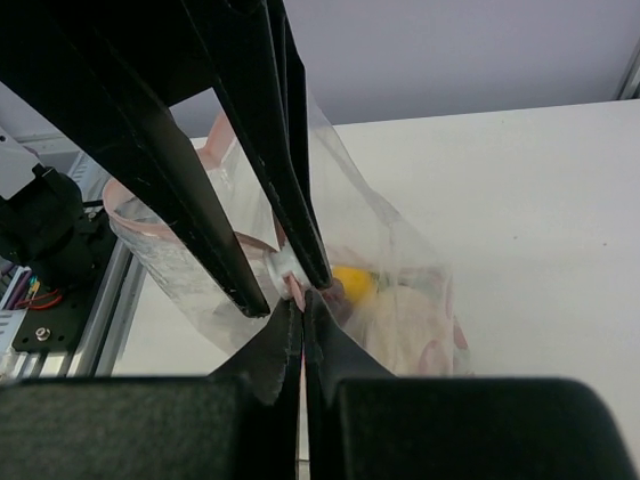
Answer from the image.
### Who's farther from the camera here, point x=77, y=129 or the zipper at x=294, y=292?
the zipper at x=294, y=292

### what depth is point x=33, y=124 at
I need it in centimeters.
around 72.3 cm

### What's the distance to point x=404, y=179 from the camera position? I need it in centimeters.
around 58.5 cm

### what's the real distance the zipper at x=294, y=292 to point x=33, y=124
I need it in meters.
around 0.783 m

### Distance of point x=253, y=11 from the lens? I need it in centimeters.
around 9.2 cm

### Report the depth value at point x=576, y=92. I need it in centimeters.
around 70.2 cm

